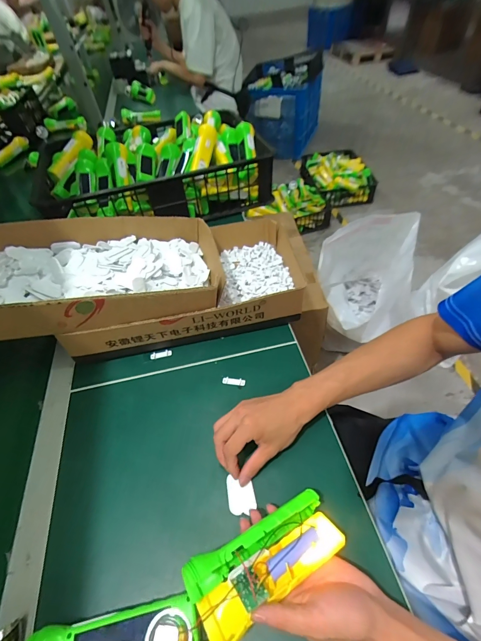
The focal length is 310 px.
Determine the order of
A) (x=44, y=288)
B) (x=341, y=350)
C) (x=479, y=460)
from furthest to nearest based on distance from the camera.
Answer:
1. (x=341, y=350)
2. (x=44, y=288)
3. (x=479, y=460)

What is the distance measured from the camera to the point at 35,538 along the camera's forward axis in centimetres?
39.5

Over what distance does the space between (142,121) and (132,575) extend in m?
1.636

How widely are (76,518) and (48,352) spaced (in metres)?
0.337

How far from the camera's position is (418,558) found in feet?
1.330

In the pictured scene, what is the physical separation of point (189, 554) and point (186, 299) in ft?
1.097

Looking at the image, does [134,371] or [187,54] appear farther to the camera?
[187,54]

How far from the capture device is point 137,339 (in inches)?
20.79

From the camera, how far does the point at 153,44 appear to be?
1783 millimetres

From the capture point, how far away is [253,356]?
55.3 cm

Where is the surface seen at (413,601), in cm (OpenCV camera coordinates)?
(21.9, 35.5, 39.3)

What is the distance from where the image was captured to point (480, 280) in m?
0.339

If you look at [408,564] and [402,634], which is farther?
[408,564]

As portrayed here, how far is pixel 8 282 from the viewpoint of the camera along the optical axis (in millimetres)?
522

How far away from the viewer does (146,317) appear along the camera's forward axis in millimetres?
491

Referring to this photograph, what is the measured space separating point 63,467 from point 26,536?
8.5cm

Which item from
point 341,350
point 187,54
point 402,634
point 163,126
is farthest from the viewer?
point 187,54

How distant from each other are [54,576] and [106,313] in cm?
32.9

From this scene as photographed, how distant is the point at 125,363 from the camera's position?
55.5cm

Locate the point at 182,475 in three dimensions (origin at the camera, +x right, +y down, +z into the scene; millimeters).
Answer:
(-83, 222, 445)

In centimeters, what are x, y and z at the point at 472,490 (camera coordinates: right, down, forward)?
(24.6, 18.0, 32.9)

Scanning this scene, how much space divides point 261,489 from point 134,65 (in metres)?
2.377

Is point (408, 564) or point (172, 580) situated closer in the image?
point (172, 580)
